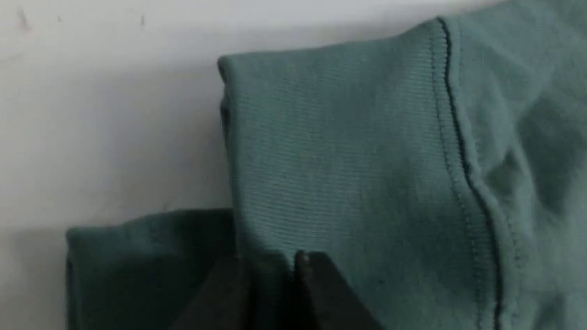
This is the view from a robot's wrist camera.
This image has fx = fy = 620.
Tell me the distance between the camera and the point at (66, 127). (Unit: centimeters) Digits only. 13.1
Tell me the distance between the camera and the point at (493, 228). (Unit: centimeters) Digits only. 13.4
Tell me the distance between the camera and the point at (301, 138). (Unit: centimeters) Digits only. 13.1
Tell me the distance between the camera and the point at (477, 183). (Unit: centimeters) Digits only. 13.8
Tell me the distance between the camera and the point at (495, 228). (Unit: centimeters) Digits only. 13.4
